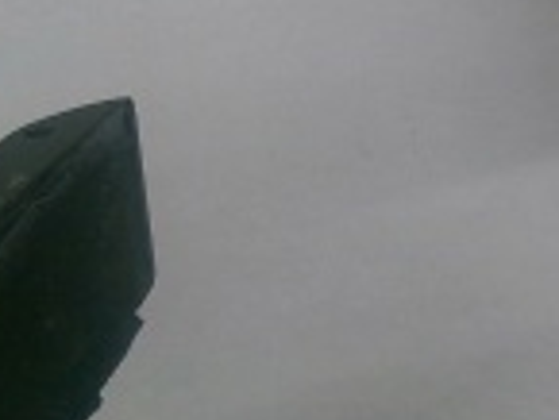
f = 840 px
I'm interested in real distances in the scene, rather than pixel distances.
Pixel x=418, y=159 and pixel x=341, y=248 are 2.5 cm apart.
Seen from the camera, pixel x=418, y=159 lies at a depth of 16.8 cm.
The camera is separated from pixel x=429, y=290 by 15.2 cm.
